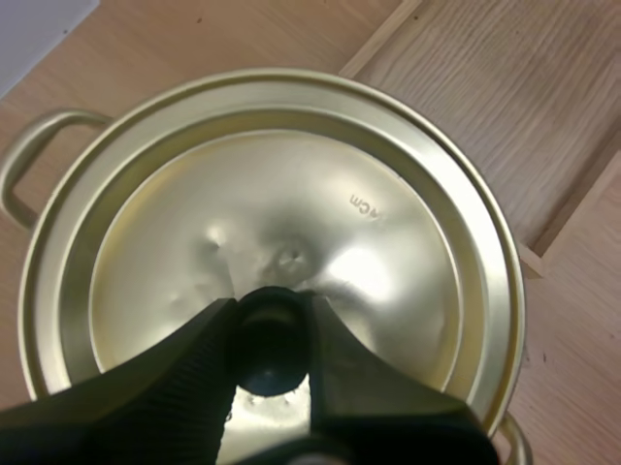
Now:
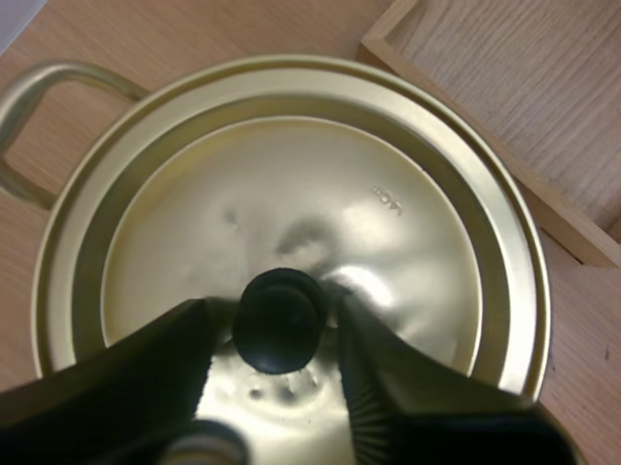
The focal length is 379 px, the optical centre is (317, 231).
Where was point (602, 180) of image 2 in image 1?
[524, 206]
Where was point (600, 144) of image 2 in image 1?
[519, 177]
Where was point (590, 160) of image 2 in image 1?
[513, 190]
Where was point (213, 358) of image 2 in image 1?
hidden
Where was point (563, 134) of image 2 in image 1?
[489, 169]
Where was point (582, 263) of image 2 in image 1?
hidden
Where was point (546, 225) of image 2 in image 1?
hidden
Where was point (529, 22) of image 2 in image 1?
[454, 82]
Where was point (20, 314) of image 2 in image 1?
out of view
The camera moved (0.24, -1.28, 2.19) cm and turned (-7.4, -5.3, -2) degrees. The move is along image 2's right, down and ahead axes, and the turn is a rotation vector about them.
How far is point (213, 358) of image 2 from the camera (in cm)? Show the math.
In image 1: hidden, so can't triangulate
Depth ≈ 12.8 cm
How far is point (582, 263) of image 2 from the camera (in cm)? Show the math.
In image 1: hidden, so can't triangulate
Depth ≈ 19.6 cm
